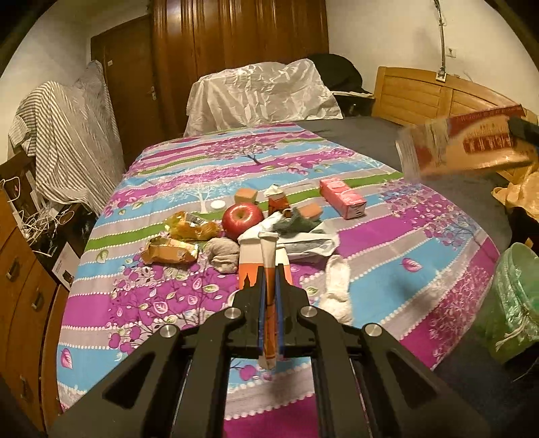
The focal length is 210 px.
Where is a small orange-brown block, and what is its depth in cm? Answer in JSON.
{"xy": [244, 195], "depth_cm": 47.4}
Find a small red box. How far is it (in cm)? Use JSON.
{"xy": [350, 204], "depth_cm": 41.8}
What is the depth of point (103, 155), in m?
1.238
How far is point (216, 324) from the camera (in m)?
0.070
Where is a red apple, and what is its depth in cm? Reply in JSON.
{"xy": [242, 216], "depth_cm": 36.7}
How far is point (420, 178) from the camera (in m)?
0.145
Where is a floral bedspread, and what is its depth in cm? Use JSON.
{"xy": [421, 262], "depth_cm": 30.6}
